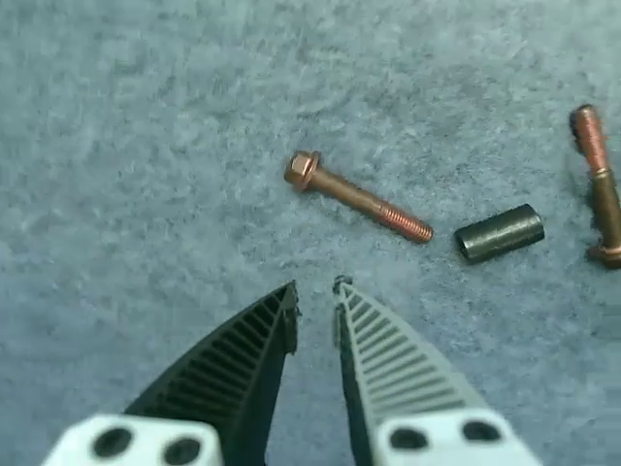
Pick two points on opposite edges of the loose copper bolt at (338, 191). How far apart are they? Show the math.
Actual size ≈ 7.0 cm
Edges: (290, 159), (413, 241)
Size in the image = √((413 − 290)² + (241 − 159)²) = 148 px
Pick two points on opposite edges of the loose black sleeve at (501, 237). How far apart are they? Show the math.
Actual size ≈ 1.7 cm
Edges: (493, 215), (506, 251)
Size in the image = √((506 − 493)² + (251 − 215)²) = 38 px
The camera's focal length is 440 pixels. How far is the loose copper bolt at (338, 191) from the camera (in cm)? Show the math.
Depth = focal length × actual size ÷ size in the image = 440 × 7.0 ÷ 148 = 20.8 cm
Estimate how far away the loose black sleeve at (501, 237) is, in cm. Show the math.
Depth = focal length × actual size ÷ size in the image = 440 × 1.7 ÷ 38 = 19.7 cm
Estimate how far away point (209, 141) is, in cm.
19.5
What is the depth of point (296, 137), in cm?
19.4
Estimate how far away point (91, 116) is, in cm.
19.1
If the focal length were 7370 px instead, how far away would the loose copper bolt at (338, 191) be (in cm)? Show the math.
Depth = focal length × actual size ÷ size in the image = 7370 × 7.0 ÷ 148 = 348.6 cm
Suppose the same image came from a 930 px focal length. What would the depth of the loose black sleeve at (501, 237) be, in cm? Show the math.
Depth = focal length × actual size ÷ size in the image = 930 × 1.7 ÷ 38 = 41.6 cm
